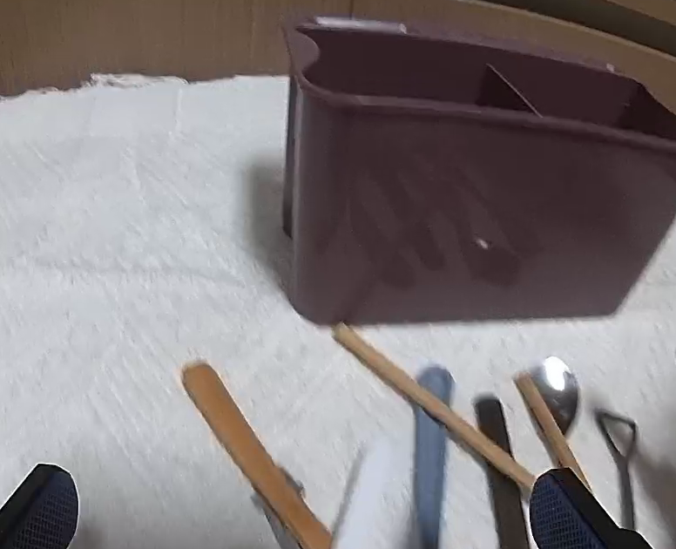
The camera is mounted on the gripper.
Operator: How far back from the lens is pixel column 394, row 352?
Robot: I'd say 22.5 centimeters.
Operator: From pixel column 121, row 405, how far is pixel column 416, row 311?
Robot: 12.7 centimeters or so.
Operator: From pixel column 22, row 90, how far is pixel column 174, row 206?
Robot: About 20.0 centimeters.
